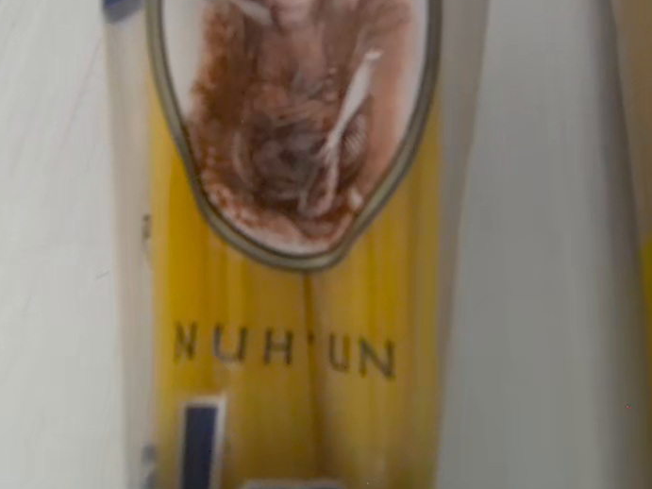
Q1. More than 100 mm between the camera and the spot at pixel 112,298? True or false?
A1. true

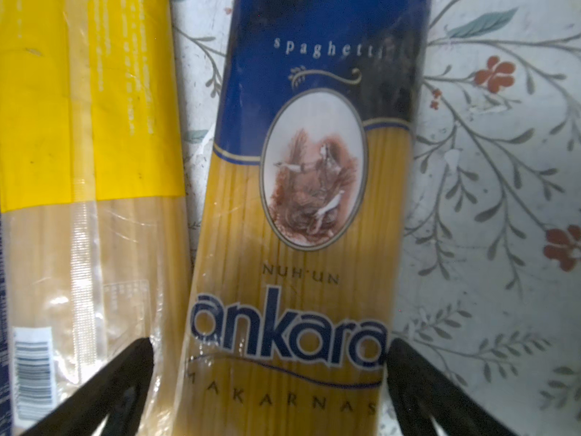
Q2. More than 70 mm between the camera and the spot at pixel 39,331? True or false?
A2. true

